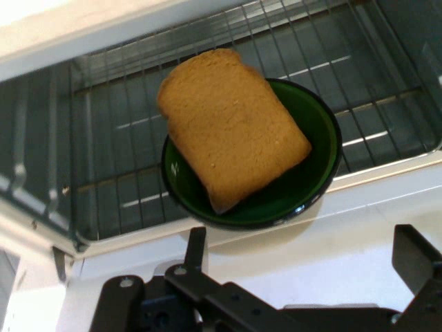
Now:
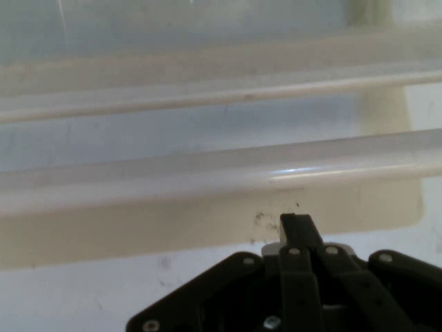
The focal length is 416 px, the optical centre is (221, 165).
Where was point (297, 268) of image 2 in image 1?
on the gripper
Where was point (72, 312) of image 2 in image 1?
out of view
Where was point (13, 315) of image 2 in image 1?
out of view
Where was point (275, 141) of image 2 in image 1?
out of view
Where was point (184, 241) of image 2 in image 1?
out of view
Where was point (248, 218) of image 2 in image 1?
out of view
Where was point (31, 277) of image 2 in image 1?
out of view
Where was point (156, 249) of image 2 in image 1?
out of view
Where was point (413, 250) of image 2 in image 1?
out of view
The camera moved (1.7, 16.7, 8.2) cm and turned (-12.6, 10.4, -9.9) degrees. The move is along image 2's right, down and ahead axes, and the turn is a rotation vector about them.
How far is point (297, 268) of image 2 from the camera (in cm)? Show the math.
In image 1: it moves with the camera, so can't triangulate
Depth by eye ≈ 12.3 cm
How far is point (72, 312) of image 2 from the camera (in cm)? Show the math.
In image 1: out of view, so can't triangulate
Depth by eye ≈ 27.4 cm
